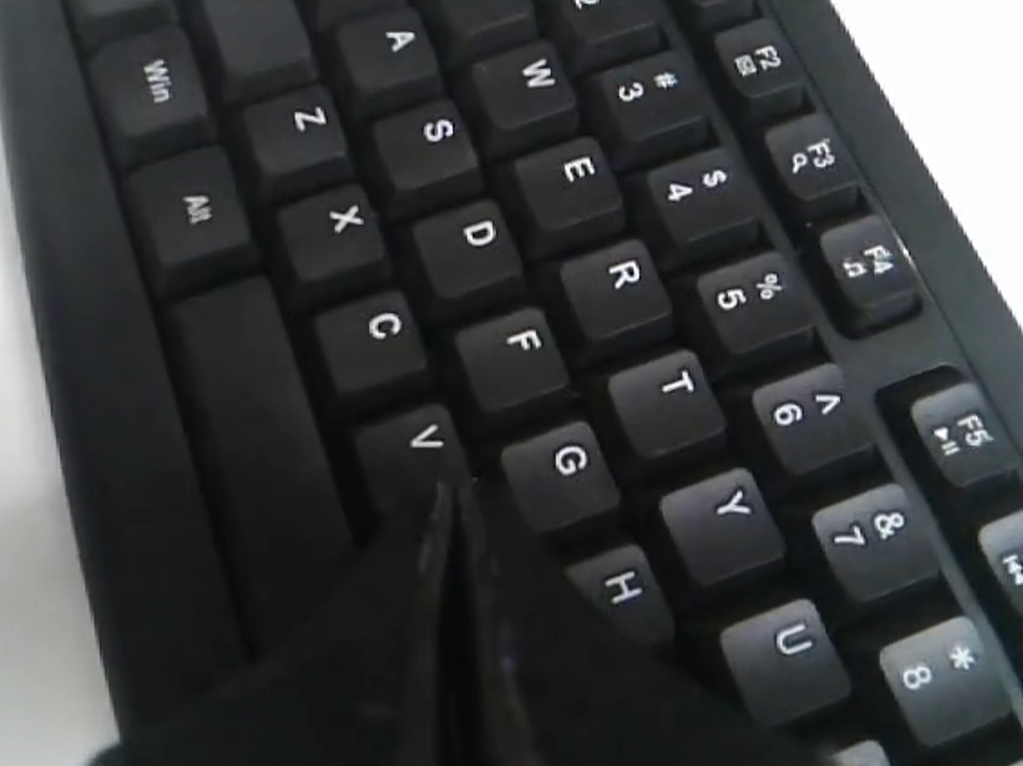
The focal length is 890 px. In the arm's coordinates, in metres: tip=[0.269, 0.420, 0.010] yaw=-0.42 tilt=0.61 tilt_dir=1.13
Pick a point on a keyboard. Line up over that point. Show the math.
Keyboard: at (578, 227)
Going straight down, the gripper lands at: (451, 594)
Offset right in the picture ≈ 0.020 m
Offset up in the picture ≈ 0.058 m
Picture right, in the arm's axes = (cos(yaw), sin(yaw)) = (cos(-0.42), sin(-0.42)) = (0.913, -0.408)
Picture up, in the arm's axes = (-sin(yaw), cos(yaw)) = (0.408, 0.913)
Move = offset right × picture right + offset up × picture up = 0.020 × (0.913, -0.408) + 0.058 × (0.408, 0.913) = (0.042, 0.045) m
Target = tip + move = (0.269, 0.420) + (0.042, 0.045) = (0.311, 0.465) m
Distance to move = √(0.042² + 0.045²) = 0.062 m
Lined up before moving (within 0.02 m)? 0.062 ≥ 0.02, so no
